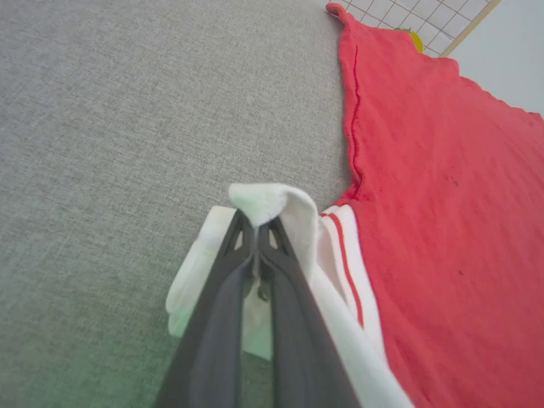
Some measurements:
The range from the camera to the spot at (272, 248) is 8 cm.
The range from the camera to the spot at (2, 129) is 10 cm.
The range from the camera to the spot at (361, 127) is 18 cm.
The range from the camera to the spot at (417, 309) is 14 cm.
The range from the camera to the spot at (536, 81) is 98 cm.
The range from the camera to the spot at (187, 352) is 5 cm.
